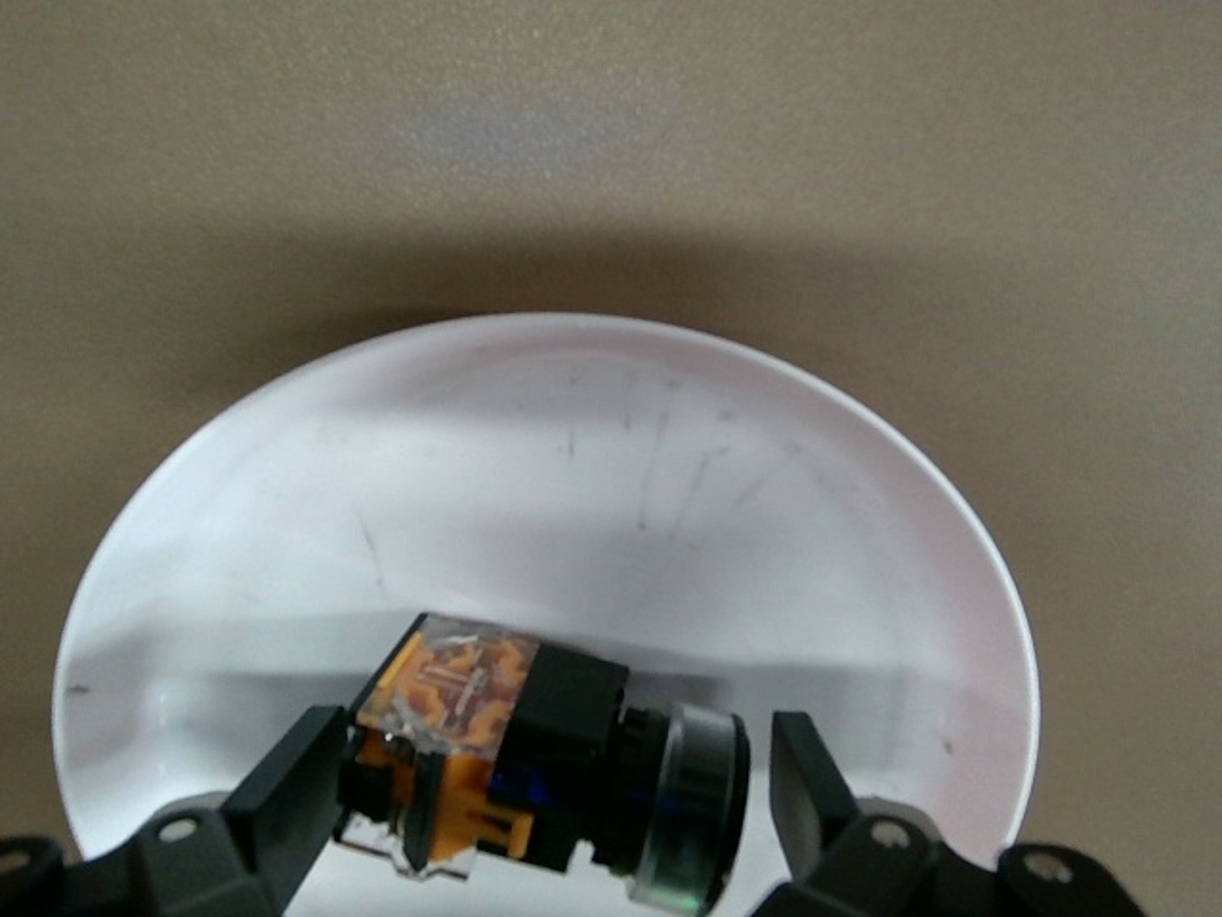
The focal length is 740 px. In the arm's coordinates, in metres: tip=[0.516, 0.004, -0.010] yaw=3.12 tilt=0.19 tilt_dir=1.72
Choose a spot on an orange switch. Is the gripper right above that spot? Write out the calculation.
Orange switch: pixel (533, 755)
Where the gripper would land: (566, 731)
Gap right in the picture ≈ -0.005 m
Gap up in the picture ≈ 0.024 m (measured parallel to the ground, though from here the point appears below the landing spot)
Picture right, in the arm's axes = (cos(yaw), sin(yaw)) = (cos(3.12), sin(3.12)) = (-1.000, 0.022)
Picture up, in the arm's axes = (-sin(yaw), cos(yaw)) = (-0.022, -1.000)
Move = gap right × picture right + gap up × picture up = -0.005 × (-1.000, 0.022) + 0.024 × (-0.022, -1.000) = (0.004, -0.024) m
New position = tip + move = (0.516, 0.004) + (0.004, -0.024) = (0.520, -0.020) m
Distance to move = √(0.004² + (-0.024)²) = 0.024 m
Lined up (within 0.02 m)? 0.024 ≥ 0.02, so no
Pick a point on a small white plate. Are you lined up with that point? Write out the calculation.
Small white plate: pixel (573, 459)
Where the gripper would land: (566, 731)
Gap right in the picture ≈ 0.004 m
Gap up in the picture ≈ 0.065 m
Picture right, in the arm's axes = (cos(yaw), sin(yaw)) = (cos(3.12), sin(3.12)) = (-1.000, 0.022)
Picture up, in the arm's axes = (-sin(yaw), cos(yaw)) = (-0.022, -1.000)
Move = gap right × picture right + gap up × picture up = 0.004 × (-1.000, 0.022) + 0.065 × (-0.022, -1.000) = (-0.005, -0.065) m
New position = tip + move = (0.516, 0.004) + (-0.005, -0.065) = (0.511, -0.061) m
Distance to move = √((-0.005)² + (-0.065)²) = 0.065 m
Lined up (within 0.02 m)? 0.065 ≥ 0.02, so no
